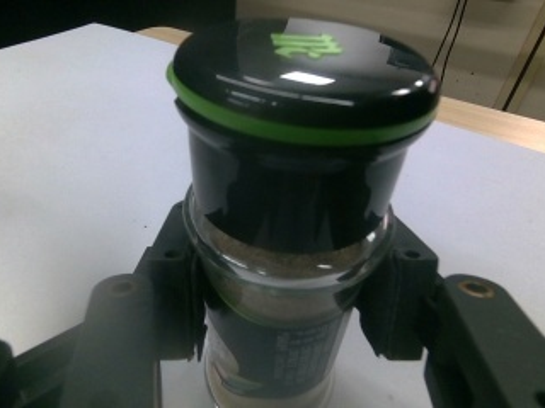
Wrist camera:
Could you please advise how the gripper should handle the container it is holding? Please grip it firmly but gently around its sides and keep it upright, as the clear body may be breakable.
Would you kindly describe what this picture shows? A black two-fingered gripper is around a clear jar with a black and green lid and brownish contents, above a white tabletop.
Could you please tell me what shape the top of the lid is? The top of the lid is round.
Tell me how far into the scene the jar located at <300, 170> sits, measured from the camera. 0.046 m
